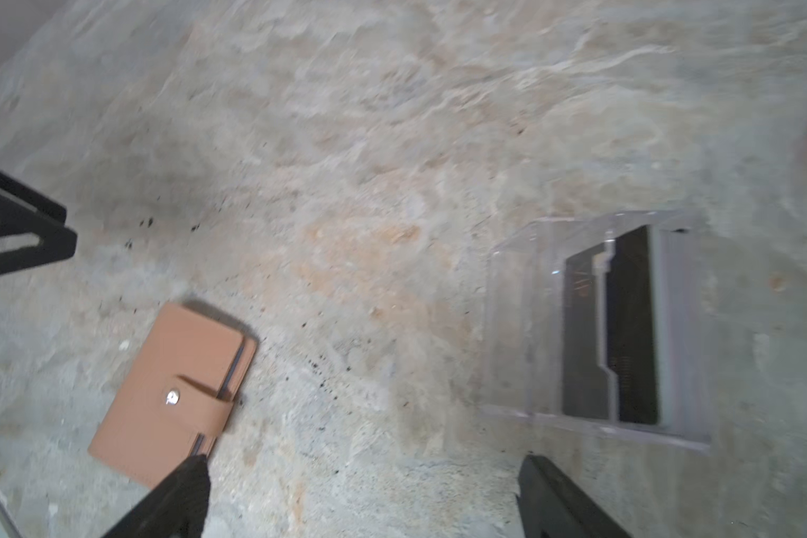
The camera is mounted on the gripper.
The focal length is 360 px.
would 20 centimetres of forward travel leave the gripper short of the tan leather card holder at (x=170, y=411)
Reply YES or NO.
NO.
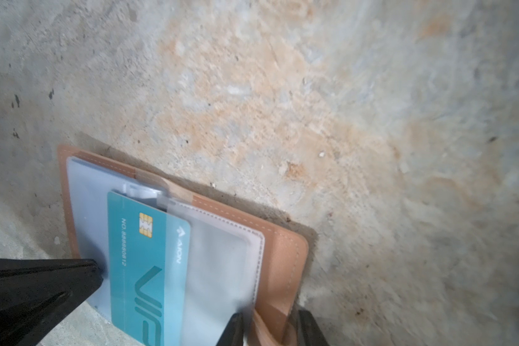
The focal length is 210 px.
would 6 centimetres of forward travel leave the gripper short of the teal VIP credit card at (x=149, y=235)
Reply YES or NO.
NO.
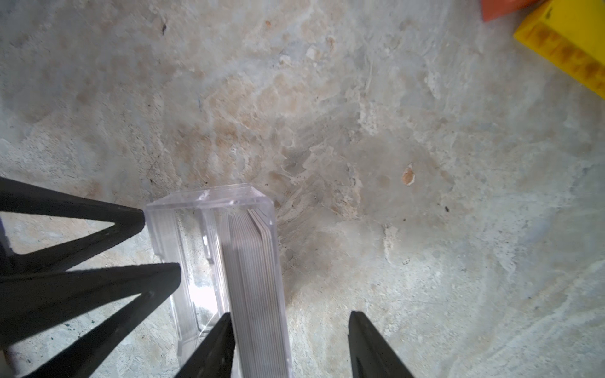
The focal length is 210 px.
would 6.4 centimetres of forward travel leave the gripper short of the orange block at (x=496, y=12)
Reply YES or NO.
YES.
